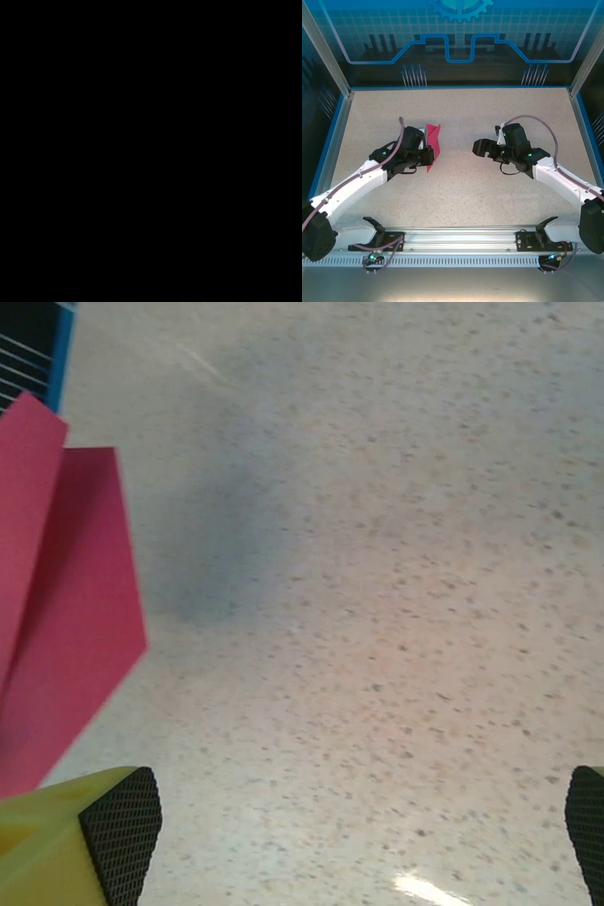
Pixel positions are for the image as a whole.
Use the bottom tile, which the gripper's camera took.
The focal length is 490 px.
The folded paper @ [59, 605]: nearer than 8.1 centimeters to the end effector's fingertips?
no
